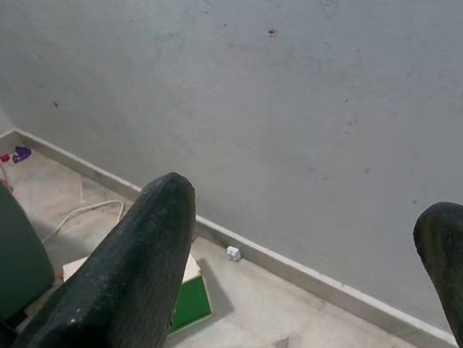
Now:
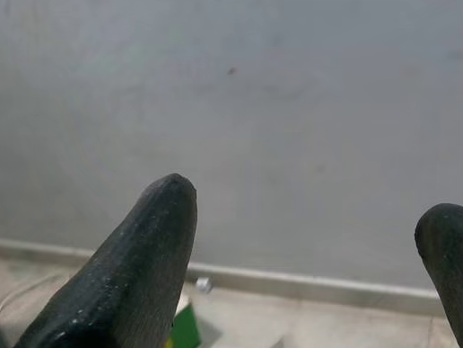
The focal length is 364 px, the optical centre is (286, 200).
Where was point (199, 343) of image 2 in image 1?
[208, 313]
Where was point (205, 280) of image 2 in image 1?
[236, 249]
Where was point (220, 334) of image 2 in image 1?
[232, 309]
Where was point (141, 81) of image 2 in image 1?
[181, 28]
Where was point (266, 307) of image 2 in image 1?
[287, 296]
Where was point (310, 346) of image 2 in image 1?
out of view
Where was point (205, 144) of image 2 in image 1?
[240, 113]
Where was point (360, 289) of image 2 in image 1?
[390, 314]
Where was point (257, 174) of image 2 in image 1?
[292, 159]
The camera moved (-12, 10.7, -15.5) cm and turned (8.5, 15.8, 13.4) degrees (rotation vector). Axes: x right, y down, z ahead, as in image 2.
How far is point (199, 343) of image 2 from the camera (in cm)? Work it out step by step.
Same point in image 1: (208, 313)
Lens distortion: small
With the camera's turn undone = (208, 313) rotated by (-8.5, -15.8, -13.4) degrees = (126, 421)
Shift in y = 421 - 343 = 78 px
Pixels from centre = 421 - 200 = 221 px
Depth = (focal length * move down - pixels from centre * move ahead) / shift = (364 * 10.7 - 221 * (-15.5)) / 78 = (3894.8 - (-3425.5)) / 78 = 7320.3 / 78 = 93.9 cm
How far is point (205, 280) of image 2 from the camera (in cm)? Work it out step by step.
Same point in image 1: (236, 249)
Lens distortion: small
With the camera's turn undone = (236, 249) rotated by (-8.5, -15.8, -13.4) degrees = (145, 336)
Shift in x = 145 - 205 = -60 px
Pixels from centre = 145 - 286 = -141 px
Depth = (focal length * move right - pixels from centre * move ahead) / shift = (364 * (-12) - (-141) * (-15.5)) / (-60) = (-4368 - 2185.5) / (-60) = -6553.5 / (-60) = 109.2 cm
